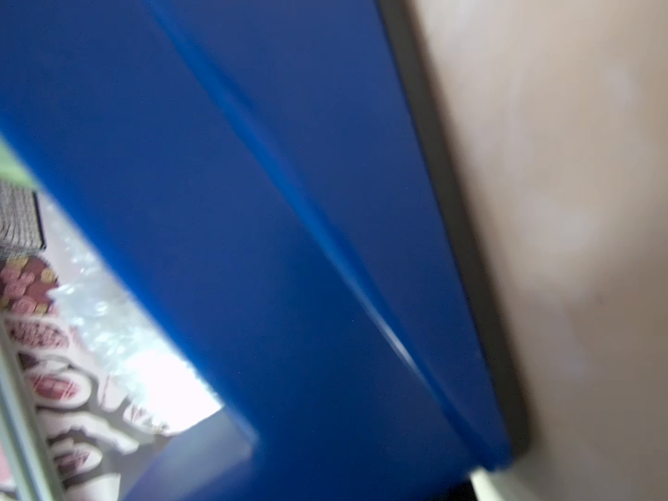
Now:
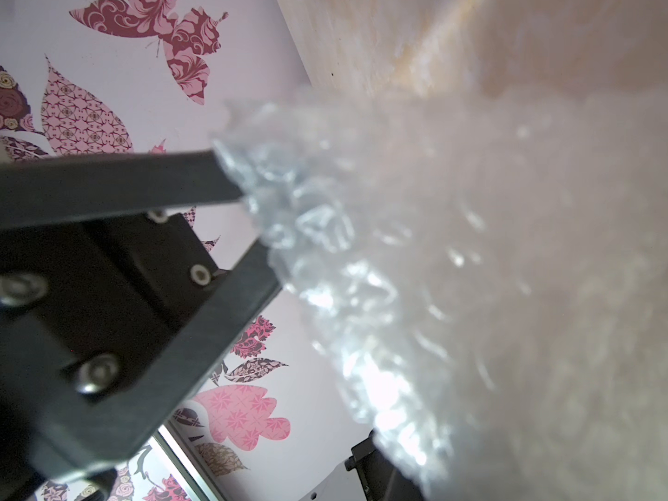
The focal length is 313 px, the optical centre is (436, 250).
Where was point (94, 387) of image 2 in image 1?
out of view
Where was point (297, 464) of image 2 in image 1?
out of view
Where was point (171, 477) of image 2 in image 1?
out of view
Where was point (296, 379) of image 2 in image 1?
out of view
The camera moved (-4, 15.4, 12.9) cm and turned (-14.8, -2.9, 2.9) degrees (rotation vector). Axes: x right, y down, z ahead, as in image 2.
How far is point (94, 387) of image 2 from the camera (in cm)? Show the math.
Match in image 1: out of view, so can't triangulate
Depth by eye ≈ 7.0 cm
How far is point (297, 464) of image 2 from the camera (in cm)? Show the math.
Match in image 1: out of view, so can't triangulate
Depth by eye ≈ 63.1 cm
